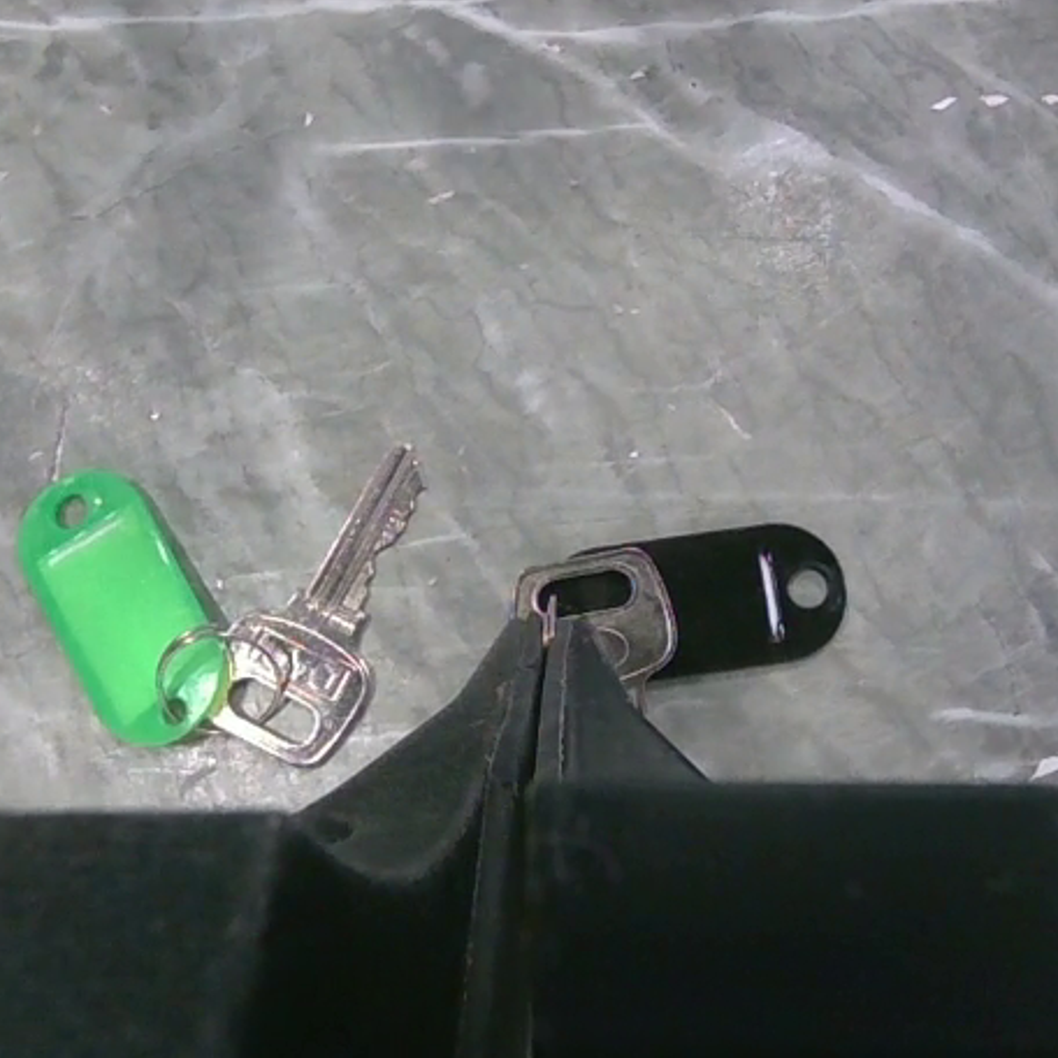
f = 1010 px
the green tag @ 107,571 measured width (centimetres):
2.3
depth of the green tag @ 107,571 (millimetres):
160
